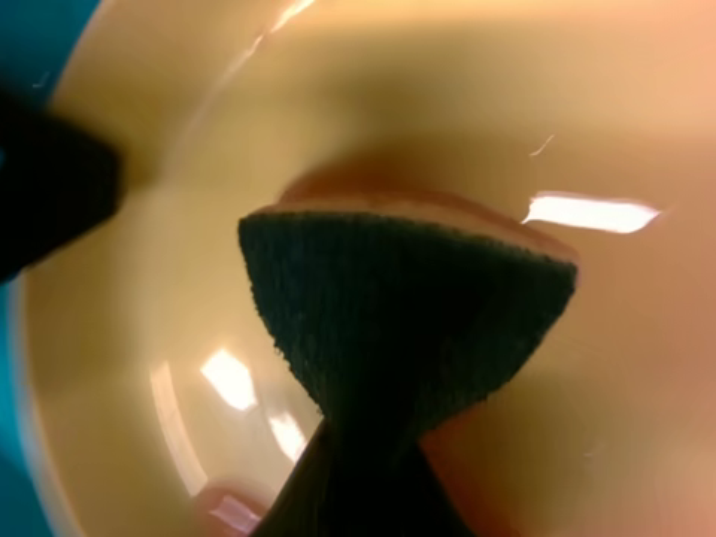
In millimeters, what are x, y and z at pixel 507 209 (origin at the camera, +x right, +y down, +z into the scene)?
(28, -11, 89)

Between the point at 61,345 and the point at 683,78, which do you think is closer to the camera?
the point at 683,78

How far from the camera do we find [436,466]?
0.098 m

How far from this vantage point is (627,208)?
0.086 m

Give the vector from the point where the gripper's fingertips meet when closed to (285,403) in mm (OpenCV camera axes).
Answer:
(-16, -6, 7)

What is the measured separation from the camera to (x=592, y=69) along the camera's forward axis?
8.2 cm

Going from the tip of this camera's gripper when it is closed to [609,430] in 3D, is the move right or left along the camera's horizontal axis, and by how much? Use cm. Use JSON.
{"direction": "right", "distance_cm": 4.8}

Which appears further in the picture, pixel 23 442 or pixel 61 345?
pixel 23 442

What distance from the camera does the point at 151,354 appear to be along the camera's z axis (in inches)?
4.13

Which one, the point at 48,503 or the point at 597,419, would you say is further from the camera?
the point at 48,503

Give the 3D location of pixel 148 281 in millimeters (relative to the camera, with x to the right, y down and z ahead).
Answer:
(-44, 3, 102)

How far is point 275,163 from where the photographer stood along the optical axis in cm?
9.5

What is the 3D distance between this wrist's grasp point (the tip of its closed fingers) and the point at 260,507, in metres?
0.032

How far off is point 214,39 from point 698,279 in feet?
0.321

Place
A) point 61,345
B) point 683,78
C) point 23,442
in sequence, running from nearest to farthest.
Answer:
point 683,78, point 61,345, point 23,442

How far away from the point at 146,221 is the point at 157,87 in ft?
0.088

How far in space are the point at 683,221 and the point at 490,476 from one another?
61 millimetres

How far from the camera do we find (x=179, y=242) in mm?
100

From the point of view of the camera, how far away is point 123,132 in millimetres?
92

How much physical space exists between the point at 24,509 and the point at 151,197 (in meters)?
0.086

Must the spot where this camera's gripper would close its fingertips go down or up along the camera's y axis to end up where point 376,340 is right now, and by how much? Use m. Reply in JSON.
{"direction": "up", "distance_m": 0.024}

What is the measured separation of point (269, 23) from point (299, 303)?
2.16 inches

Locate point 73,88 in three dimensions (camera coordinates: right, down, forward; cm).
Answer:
(-5.5, -3.5, 9.3)

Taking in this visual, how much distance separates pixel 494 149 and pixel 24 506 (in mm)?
137

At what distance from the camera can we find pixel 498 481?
9.8cm

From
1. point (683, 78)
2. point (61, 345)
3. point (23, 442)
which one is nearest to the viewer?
point (683, 78)

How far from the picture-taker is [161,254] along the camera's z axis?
10.1 cm
